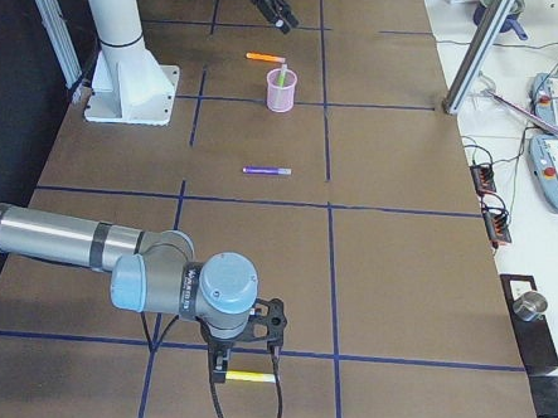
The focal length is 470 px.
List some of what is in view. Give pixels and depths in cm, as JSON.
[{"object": "black box under cup", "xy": [535, 340], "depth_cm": 106.5}, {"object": "long metal rod", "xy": [506, 103], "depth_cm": 158.7}, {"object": "pink mesh pen holder", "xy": [280, 91], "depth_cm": 140.8}, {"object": "small steel cup", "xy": [528, 307], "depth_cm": 107.6}]
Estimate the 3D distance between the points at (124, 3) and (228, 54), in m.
0.493
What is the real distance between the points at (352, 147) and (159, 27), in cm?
86.3
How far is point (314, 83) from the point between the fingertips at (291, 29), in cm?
28.2
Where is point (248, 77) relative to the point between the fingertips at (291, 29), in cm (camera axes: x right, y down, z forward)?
-11.3, 5.0, 27.3
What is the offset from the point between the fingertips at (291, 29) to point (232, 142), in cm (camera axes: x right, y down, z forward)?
-16.3, 29.3, 10.0
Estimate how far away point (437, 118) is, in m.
1.421
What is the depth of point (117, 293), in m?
0.607
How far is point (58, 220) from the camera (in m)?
0.737
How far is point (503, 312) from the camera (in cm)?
106.7
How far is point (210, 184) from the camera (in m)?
1.273
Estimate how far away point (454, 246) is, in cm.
116.4
